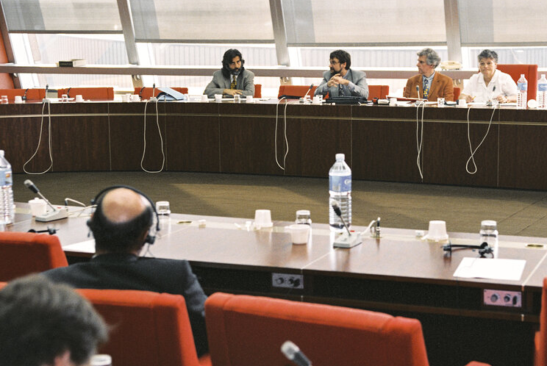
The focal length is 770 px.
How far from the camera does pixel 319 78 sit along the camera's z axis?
36.0 ft

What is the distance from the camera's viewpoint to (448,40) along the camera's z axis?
33.4 feet

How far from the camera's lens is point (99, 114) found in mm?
8481

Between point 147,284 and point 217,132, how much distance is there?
5.85 m

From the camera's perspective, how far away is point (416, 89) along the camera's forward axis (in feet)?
26.0

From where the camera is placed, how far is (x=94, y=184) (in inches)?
306

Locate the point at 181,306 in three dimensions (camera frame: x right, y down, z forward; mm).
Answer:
(-240, 322, 2018)

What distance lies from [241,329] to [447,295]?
43.2 inches

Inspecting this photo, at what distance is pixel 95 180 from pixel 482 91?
405cm

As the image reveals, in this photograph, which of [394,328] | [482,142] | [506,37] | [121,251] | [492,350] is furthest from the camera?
[506,37]

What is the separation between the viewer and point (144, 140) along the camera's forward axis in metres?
8.46

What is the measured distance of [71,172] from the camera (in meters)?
8.54

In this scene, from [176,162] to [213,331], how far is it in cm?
652

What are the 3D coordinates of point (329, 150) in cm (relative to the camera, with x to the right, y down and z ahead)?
(56, -33, 777)

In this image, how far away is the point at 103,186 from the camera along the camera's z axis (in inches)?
303

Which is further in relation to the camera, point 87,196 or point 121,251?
point 87,196

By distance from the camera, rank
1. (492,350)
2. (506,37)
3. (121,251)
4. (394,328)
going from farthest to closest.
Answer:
1. (506,37)
2. (492,350)
3. (121,251)
4. (394,328)

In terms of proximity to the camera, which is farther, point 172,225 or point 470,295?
point 172,225

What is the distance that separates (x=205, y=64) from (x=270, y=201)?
5.53 m

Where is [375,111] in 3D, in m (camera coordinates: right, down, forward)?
(1.00, -0.70, 7.57)

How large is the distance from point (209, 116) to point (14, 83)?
5925mm

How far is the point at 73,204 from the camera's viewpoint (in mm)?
6735

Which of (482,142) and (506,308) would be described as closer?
(506,308)
